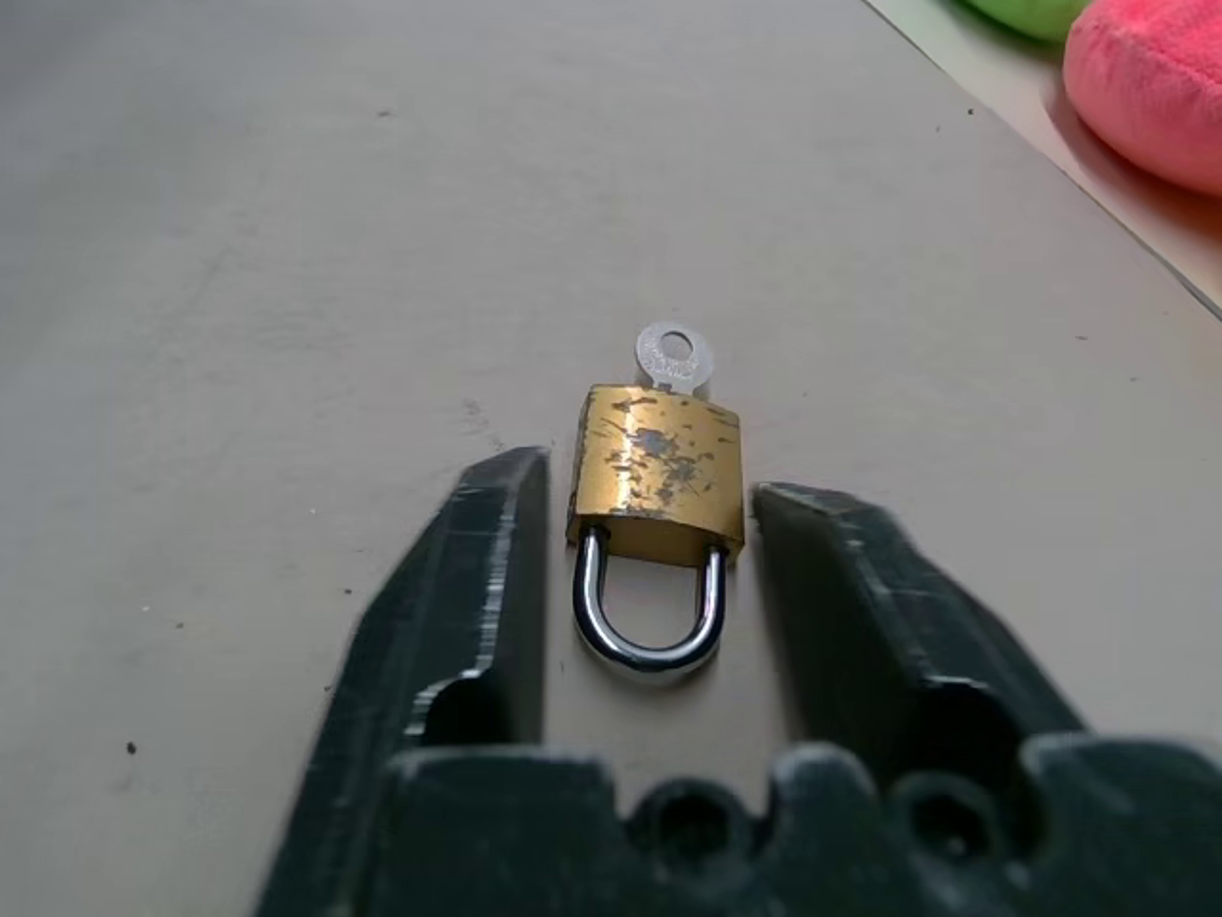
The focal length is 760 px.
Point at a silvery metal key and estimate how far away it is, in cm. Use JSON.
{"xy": [674, 358], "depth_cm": 12.7}
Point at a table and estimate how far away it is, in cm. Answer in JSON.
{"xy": [287, 287], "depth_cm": 12.4}
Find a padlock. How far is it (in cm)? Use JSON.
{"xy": [653, 472], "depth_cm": 10.7}
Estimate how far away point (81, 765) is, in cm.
7.7
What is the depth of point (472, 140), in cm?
16.0
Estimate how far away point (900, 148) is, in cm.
20.0
